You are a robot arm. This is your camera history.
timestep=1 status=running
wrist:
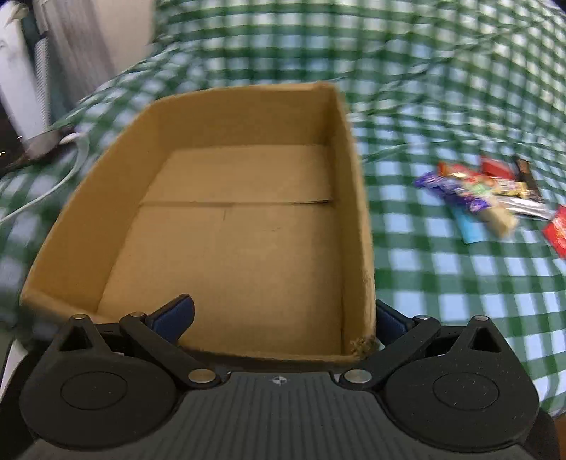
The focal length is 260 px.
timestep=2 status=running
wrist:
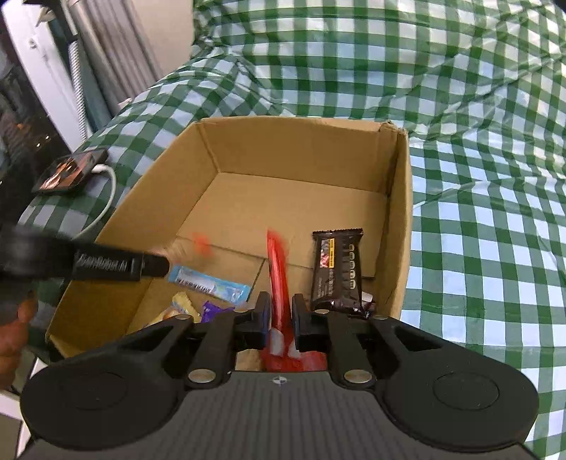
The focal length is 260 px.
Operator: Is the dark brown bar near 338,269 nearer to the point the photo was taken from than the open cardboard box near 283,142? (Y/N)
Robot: Y
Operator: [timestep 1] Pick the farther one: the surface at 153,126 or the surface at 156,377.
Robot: The farther one is the surface at 153,126.
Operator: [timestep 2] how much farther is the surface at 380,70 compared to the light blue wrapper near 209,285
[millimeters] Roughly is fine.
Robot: Roughly 123 millimeters farther from the camera.
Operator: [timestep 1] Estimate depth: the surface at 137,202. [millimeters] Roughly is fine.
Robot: Close to 291 millimeters.
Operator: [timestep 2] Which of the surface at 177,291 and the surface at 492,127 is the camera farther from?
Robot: That's the surface at 492,127.
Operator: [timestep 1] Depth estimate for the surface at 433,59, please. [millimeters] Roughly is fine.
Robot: It's about 428 millimeters away.
